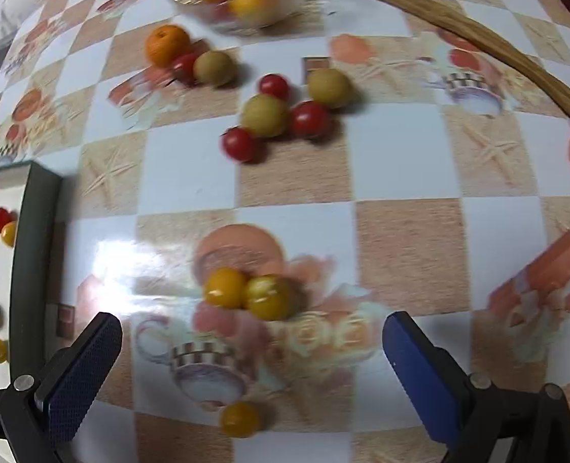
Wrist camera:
nearer to lens (the spot at pixel (359, 40) / the spot at pixel (245, 336)):
the spot at pixel (245, 336)
the spot at pixel (81, 68) vs the spot at pixel (514, 175) nearer:
the spot at pixel (514, 175)
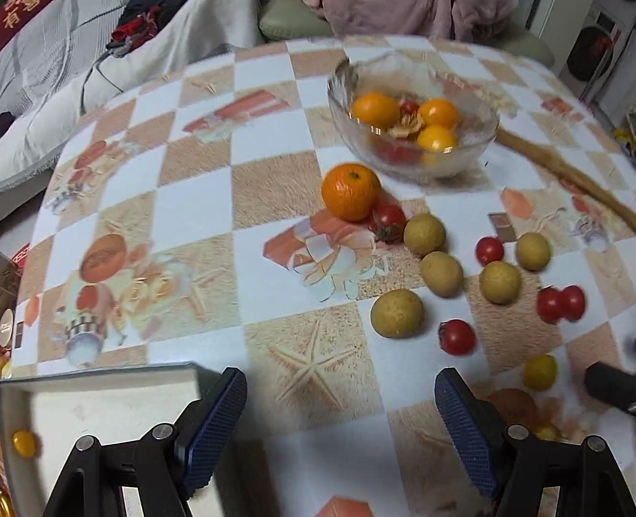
nearer to lens (the spot at pixel (345, 407) / the spot at pixel (578, 164)):
the spot at pixel (345, 407)
the spot at pixel (138, 100) vs the spot at pixel (404, 291) nearer:
the spot at pixel (404, 291)
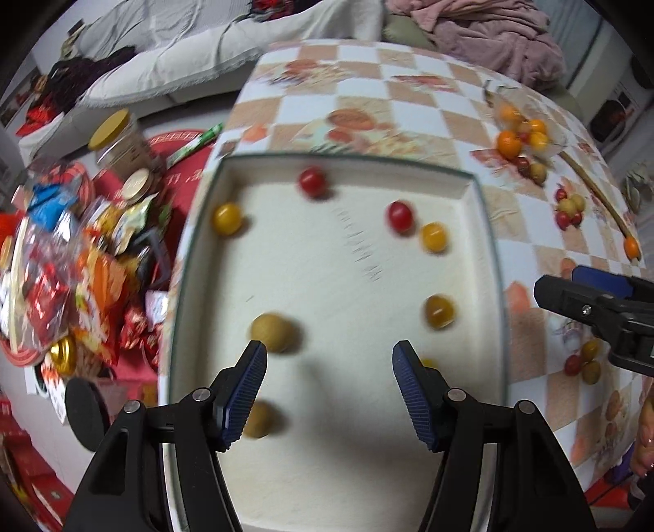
nearer to lens (the spot at pixel (278, 323) / the spot at pixel (354, 127)):
the spot at pixel (278, 323)
the spot at pixel (425, 219) vs the spot at pixel (233, 100) nearer:
the spot at pixel (425, 219)
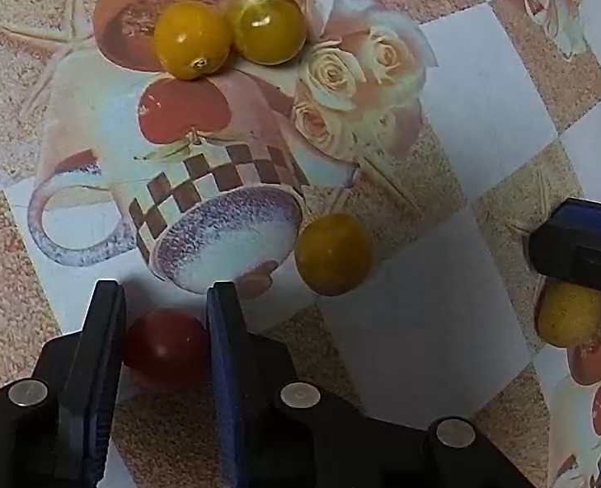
nearer to lens (the spot at pixel (537, 321) / the spot at pixel (37, 96)):
the spot at pixel (37, 96)
the spot at pixel (202, 335) vs the spot at pixel (301, 465) nearer:
the spot at pixel (301, 465)
